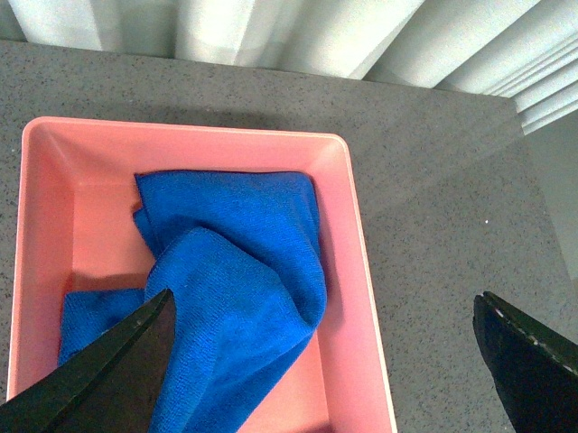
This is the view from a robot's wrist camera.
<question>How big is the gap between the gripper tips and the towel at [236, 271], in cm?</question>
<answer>19.4</answer>
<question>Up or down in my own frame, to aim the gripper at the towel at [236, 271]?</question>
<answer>down</answer>
